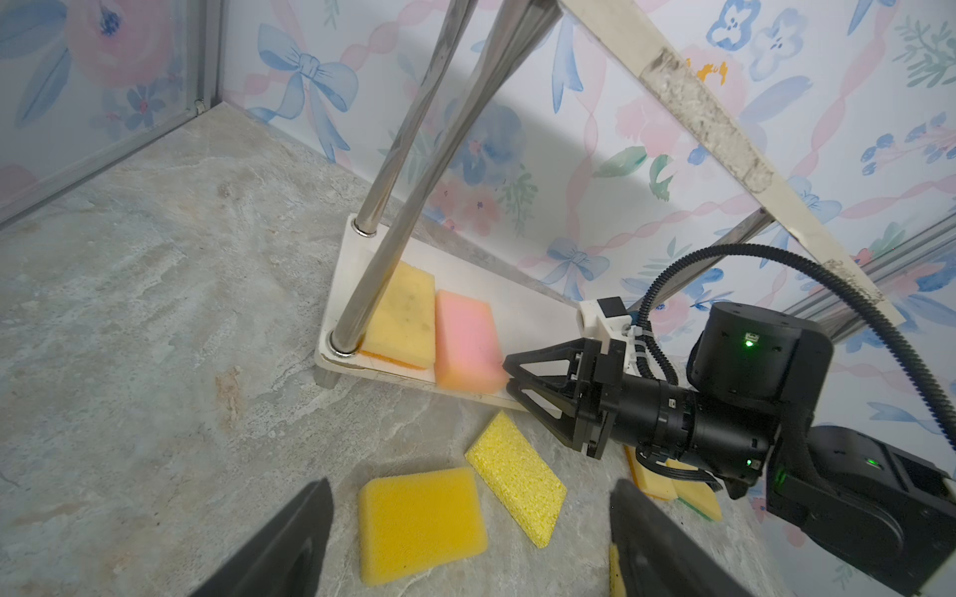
Input: From the fingertips, how far forward (along the gripper axis) is the pale yellow sponge at (502, 456)?
Options: 32.5 cm | 21.3 cm | 49.5 cm | 14.0 cm
Output: 21.3 cm
Input: How far ahead along the tool axis is the bright yellow sponge at (400, 334) from the TCP?
Options: 20.9 cm | 8.2 cm | 13.1 cm | 5.2 cm
Output: 20.9 cm
Input: From the tips of the fingers, how far forward along the approach axis is the pink sponge at (469, 357)?
Options: 37.1 cm | 21.9 cm
Output: 21.9 cm
Input: is it lined up with the pink sponge at (469, 357) within 4.8 cm or not
Options: No | Yes
Output: No
Input: What lateral offset separates the pale yellow sponge at (502, 456) from the gripper's fingertips?
Options: right 4.1 cm | left 4.1 cm
Output: right 4.1 cm
Input: How should I move, left or right, to get my gripper in line with the bright yellow sponge at (400, 334)?
Options: right | left
Output: left
